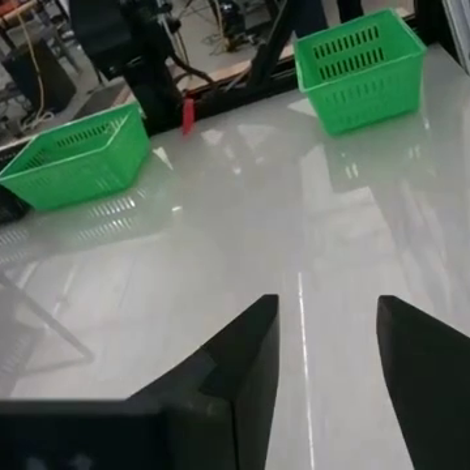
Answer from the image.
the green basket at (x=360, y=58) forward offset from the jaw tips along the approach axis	430 mm
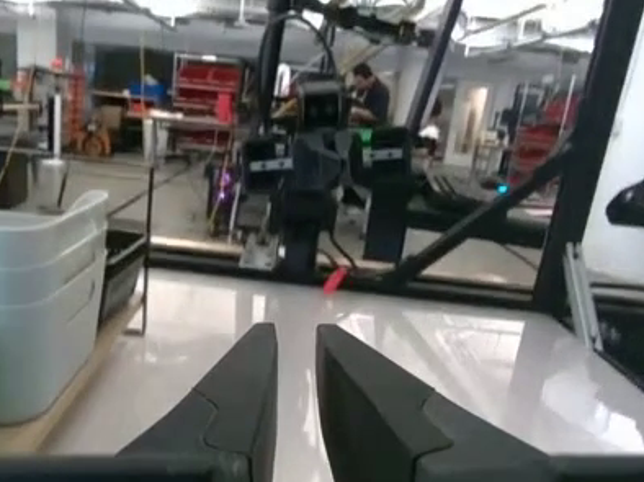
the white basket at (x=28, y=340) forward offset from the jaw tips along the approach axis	187 mm
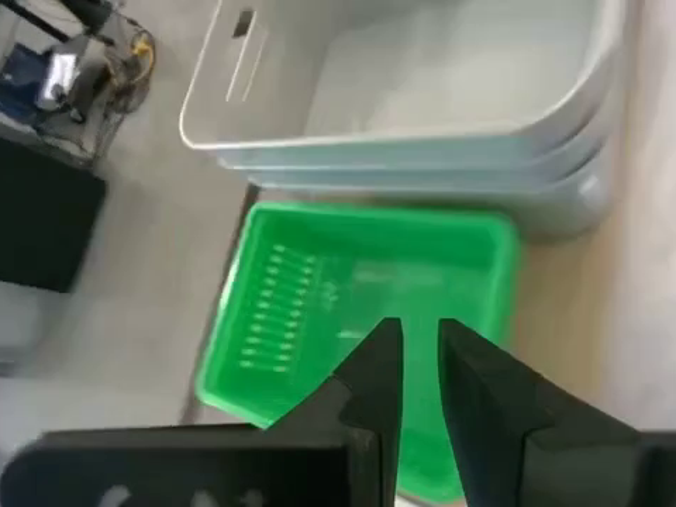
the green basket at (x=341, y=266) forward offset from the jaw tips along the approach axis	238 mm
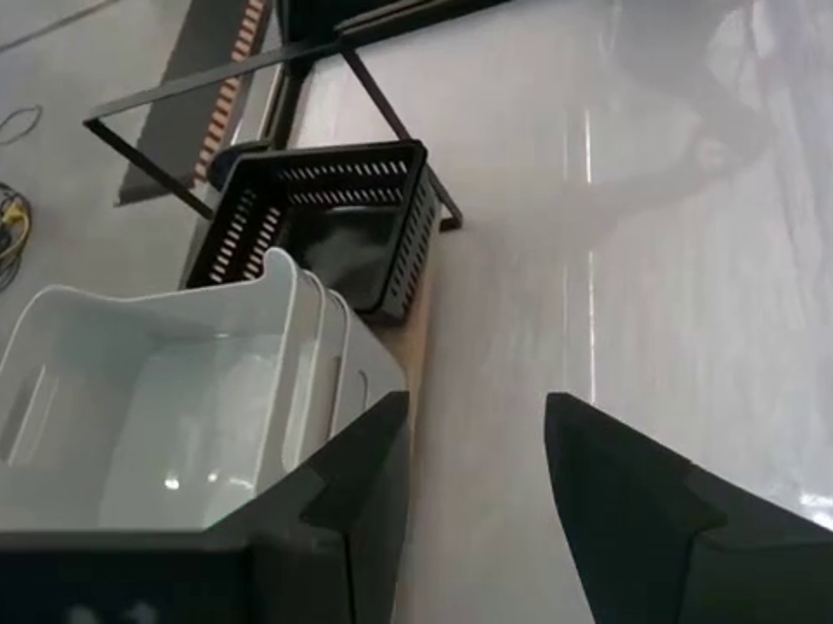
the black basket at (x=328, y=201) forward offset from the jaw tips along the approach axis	340 mm
